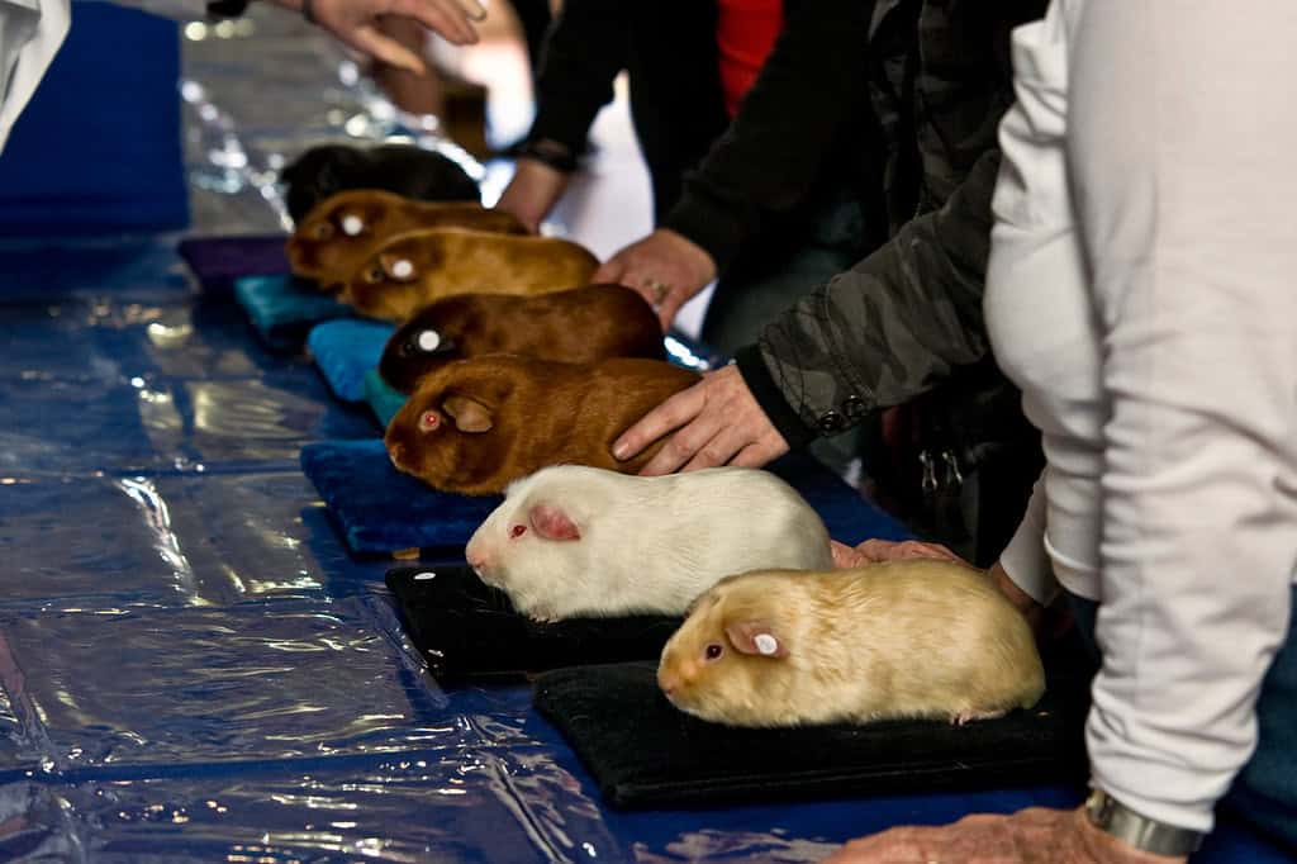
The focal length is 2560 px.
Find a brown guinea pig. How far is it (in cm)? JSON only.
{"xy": [853, 648], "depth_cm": 165.9}
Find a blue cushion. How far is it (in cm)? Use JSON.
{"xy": [284, 309], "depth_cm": 259.4}
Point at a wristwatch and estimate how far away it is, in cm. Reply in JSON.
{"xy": [1139, 826], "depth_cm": 143.0}
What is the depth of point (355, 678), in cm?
176.7
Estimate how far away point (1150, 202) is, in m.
1.374
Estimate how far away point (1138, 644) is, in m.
1.407
